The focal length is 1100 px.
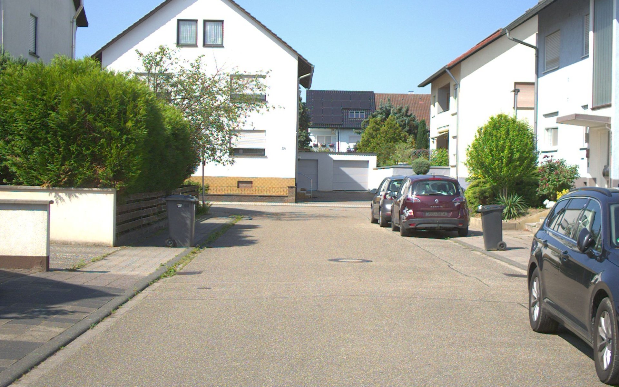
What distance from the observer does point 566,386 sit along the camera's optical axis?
323 inches

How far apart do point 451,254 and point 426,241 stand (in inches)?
182

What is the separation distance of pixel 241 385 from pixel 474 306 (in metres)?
5.77

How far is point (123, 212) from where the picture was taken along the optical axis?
2202 centimetres

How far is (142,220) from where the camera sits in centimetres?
2574

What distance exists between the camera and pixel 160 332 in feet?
35.4

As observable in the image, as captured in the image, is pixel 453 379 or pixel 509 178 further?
pixel 509 178

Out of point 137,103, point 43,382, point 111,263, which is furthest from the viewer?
point 137,103

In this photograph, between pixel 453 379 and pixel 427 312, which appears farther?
pixel 427 312

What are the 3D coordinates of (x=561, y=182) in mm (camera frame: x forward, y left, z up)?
(32680, -7511, 217)

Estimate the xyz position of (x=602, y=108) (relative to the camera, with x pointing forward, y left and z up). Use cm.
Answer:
(3185, -850, 231)

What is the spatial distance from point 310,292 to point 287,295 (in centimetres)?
43

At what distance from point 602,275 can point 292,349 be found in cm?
277

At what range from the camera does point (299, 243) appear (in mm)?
24856

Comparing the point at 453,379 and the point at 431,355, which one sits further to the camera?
the point at 431,355

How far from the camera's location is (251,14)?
186ft

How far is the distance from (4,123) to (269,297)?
34.9ft

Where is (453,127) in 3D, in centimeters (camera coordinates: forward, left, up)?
(6323, -837, 350)

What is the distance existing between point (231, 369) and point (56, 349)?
5.67 feet

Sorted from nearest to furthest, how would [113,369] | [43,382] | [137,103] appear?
1. [43,382]
2. [113,369]
3. [137,103]

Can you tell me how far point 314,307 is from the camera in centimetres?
1280

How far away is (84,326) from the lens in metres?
11.0

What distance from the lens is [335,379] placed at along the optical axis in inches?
323
